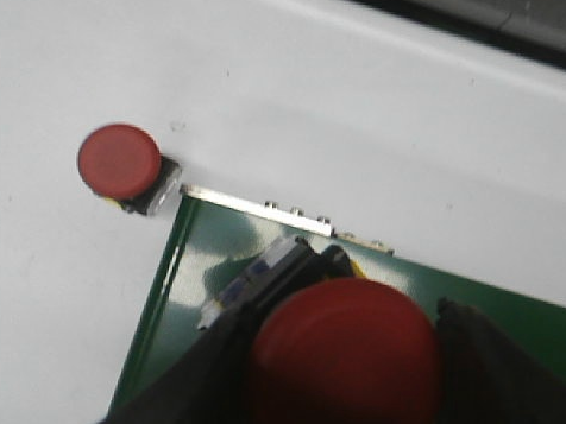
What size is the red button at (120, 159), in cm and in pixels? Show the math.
Real span ≈ 3.6 cm
Endpoints: (92, 188), (147, 133)
Span in pixels = √((147 - 92)² + (188 - 133)²) = 78 px
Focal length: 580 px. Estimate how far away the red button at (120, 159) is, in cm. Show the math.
Depth = focal length · real span / span in pixels = 580 · 3.6 / 78 = 26.8 cm
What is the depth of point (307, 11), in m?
0.383
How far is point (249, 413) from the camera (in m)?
0.110
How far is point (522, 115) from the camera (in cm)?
39.6
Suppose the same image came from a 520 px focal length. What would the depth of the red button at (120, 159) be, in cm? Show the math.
Depth = focal length · real span / span in pixels = 520 · 3.6 / 78 = 24.0 cm
